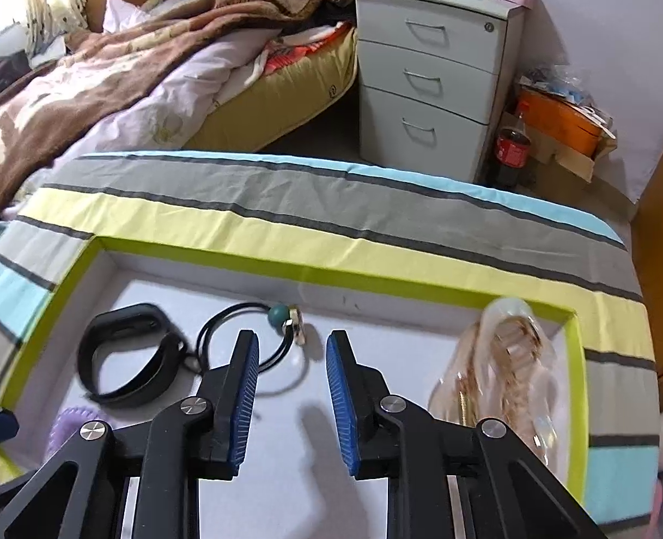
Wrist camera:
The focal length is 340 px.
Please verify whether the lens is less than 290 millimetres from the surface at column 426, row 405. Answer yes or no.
yes
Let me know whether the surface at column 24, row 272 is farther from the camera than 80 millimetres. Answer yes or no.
yes
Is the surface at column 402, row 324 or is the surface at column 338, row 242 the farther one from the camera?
The surface at column 338, row 242 lies farther out.
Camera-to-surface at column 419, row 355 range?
The surface at column 419, row 355 sits about 159 millimetres away.
